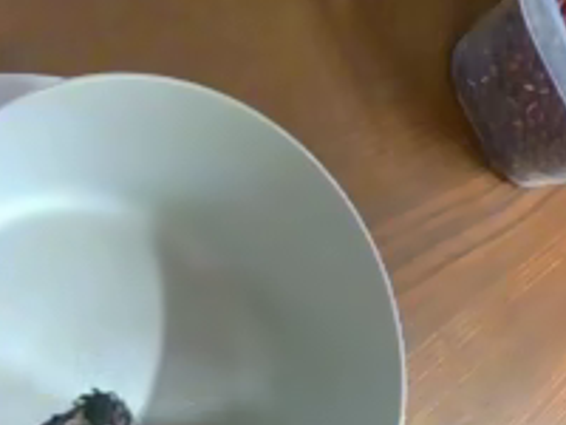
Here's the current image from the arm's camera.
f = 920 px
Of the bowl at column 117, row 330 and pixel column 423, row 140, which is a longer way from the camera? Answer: pixel column 423, row 140
